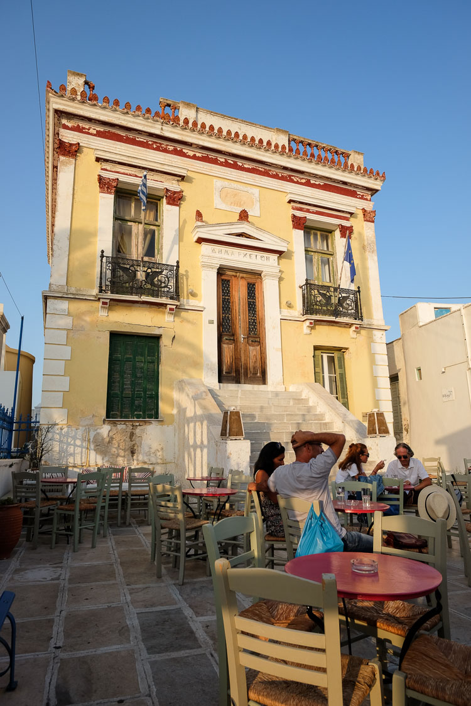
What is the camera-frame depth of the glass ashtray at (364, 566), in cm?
222.3
